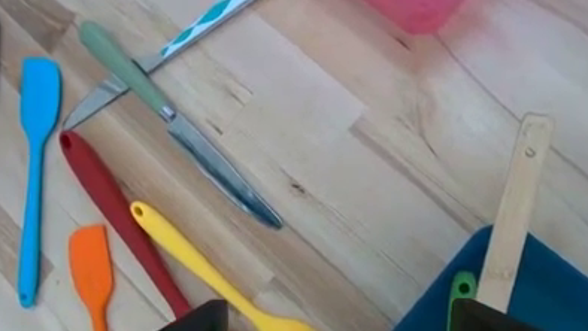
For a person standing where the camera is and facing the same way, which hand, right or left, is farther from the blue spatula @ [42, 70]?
right

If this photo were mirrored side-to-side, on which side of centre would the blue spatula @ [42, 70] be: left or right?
right

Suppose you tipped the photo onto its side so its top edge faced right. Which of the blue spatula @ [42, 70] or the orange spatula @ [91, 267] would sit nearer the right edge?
the blue spatula

